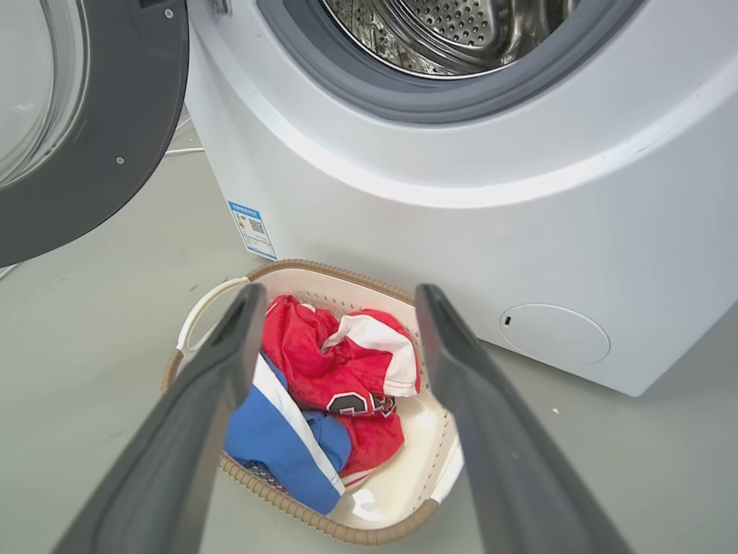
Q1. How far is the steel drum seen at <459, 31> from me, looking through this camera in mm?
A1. 634 mm

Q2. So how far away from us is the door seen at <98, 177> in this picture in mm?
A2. 362 mm

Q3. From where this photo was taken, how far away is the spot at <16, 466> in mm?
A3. 465 mm

